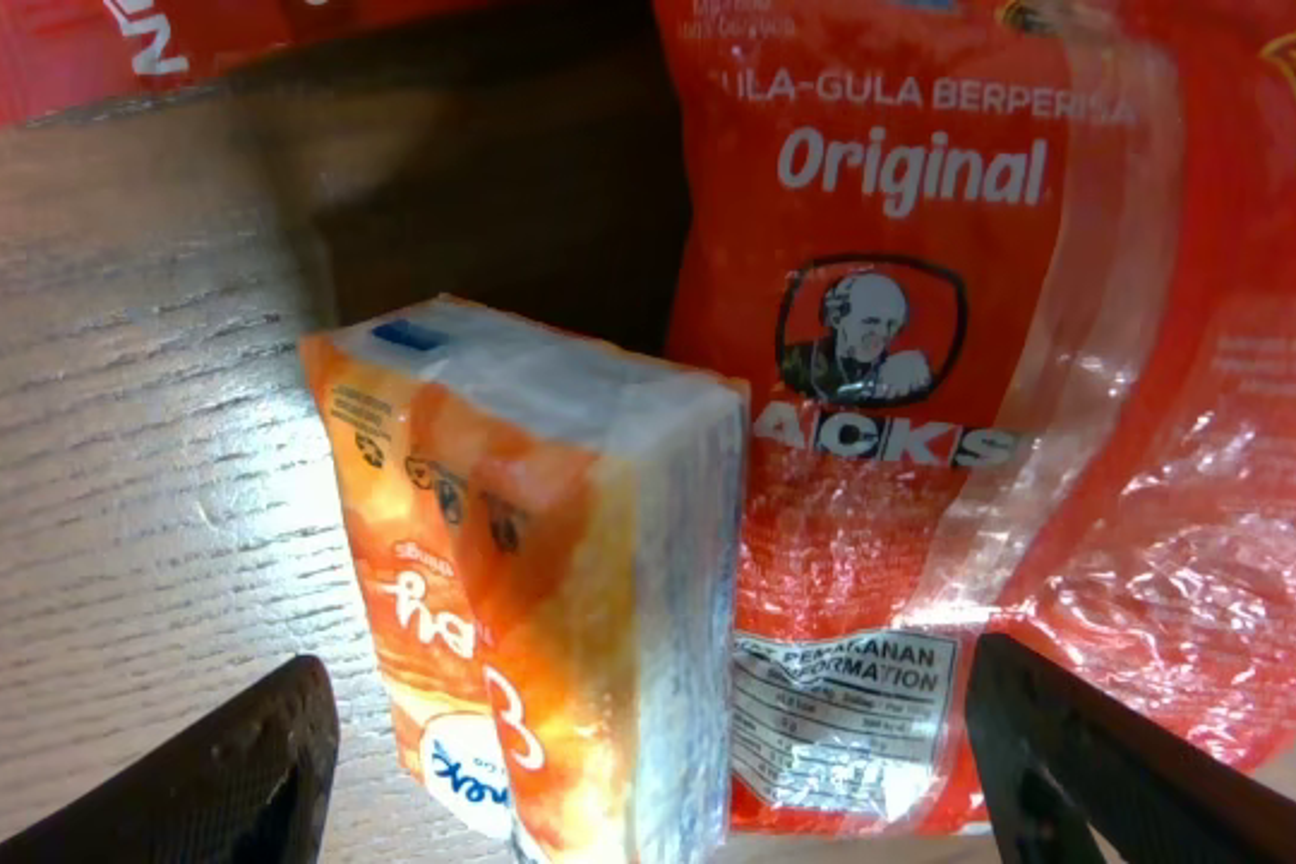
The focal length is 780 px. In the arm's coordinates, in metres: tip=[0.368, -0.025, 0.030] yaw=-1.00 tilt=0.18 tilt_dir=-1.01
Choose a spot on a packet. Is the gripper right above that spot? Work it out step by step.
Packet: at (536, 447)
Going straight down, the gripper lands at: (632, 714)
Offset right in the picture ~ -0.010 m
Offset up in the picture ~ 0.041 m
Picture right, in the arm's axes = (cos(yaw), sin(yaw)) = (cos(-1.00), sin(-1.00)) = (0.540, -0.841)
Picture up, in the arm's axes = (-sin(yaw), cos(yaw)) = (0.841, 0.540)
Move = offset right * picture right + offset up * picture up = -0.010 * (0.540, -0.841) + 0.041 * (0.841, 0.540) = (0.029, 0.031) m
Goal = tip + move = (0.368, -0.025) + (0.029, 0.031) = (0.397, 0.006) m
Length of the move = sqrt(0.029**2 + 0.031**2) = 0.042 m
Lined up (within 0.02 m)? 0.042 >= 0.02, so no
